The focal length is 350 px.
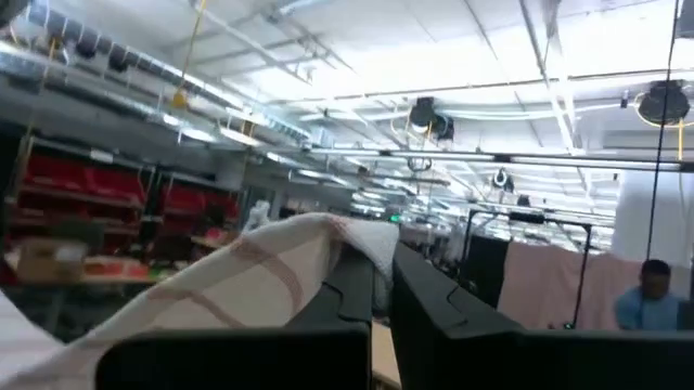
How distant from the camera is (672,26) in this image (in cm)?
241.7

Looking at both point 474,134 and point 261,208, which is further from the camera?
point 474,134

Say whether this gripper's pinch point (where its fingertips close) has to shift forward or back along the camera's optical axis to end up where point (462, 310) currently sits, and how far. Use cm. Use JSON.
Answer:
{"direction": "back", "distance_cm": 4.4}

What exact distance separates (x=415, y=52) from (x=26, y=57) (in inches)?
158.65

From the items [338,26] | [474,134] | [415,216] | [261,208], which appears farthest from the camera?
[415,216]

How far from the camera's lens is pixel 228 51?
3924 mm

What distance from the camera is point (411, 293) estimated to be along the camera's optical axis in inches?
2.89

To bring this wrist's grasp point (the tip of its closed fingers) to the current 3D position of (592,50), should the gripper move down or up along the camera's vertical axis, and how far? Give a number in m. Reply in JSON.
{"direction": "up", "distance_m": 1.198}

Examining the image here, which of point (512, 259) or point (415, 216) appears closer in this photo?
point (512, 259)

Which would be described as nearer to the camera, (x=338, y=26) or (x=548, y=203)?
(x=338, y=26)

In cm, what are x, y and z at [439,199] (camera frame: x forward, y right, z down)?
(527.1, 135.3, 3.6)

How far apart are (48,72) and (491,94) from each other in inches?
190.31

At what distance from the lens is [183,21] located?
3528 mm

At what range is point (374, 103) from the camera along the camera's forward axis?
4441 mm

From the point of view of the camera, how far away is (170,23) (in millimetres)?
3583

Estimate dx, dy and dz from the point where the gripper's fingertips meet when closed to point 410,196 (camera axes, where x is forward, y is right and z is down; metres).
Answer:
(5.282, 0.922, -0.032)

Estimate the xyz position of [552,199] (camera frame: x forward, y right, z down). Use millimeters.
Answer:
(4649, 2705, 31)

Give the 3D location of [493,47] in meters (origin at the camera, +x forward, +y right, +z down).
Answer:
(3.012, 1.247, -1.302)

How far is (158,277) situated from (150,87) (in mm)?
2719

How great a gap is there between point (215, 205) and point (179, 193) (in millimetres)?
501

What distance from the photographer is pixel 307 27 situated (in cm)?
330.4

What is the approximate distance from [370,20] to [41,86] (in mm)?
3682

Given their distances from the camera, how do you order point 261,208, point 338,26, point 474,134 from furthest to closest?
point 474,134, point 261,208, point 338,26

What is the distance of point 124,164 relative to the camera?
4.165m

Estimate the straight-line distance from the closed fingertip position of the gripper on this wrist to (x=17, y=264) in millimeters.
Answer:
3028

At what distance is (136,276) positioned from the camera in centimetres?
277.1

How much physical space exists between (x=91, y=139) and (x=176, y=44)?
58.32 inches
